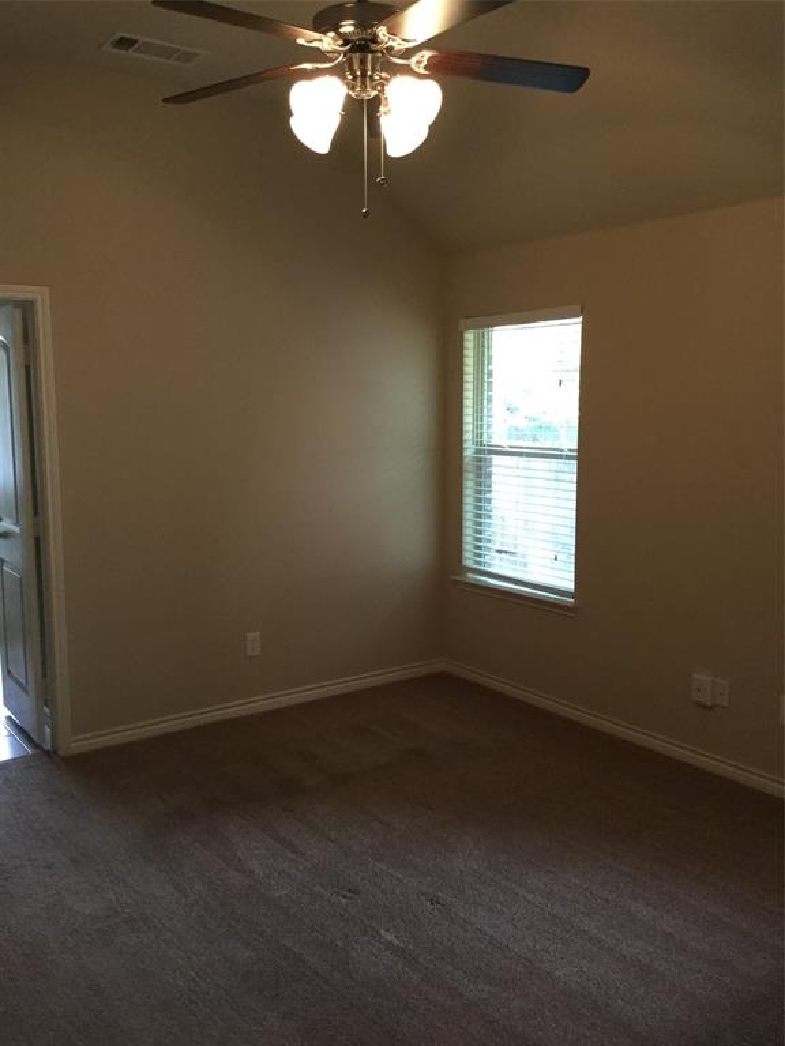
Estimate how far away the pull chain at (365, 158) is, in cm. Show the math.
Edges: (365, 99), (365, 217)
Actual size: about 33.6 cm
Size in the image = 217 - 99 = 118 px
Focal length: about 940 px
Distance = focal length * actual size / size in the image = 940 * 33.6 / 118 = 267.7 cm
